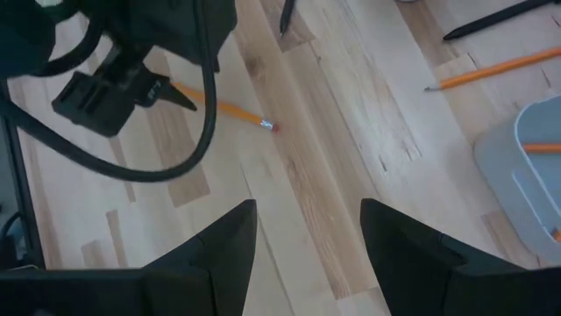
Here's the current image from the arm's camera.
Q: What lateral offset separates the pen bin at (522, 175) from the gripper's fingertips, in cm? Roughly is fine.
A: 16 cm right
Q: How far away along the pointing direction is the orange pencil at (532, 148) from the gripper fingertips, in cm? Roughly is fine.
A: 15 cm
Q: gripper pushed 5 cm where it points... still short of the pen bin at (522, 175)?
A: yes
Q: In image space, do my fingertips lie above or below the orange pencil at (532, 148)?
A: below
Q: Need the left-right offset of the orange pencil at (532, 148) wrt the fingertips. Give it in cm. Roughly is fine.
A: 22 cm right
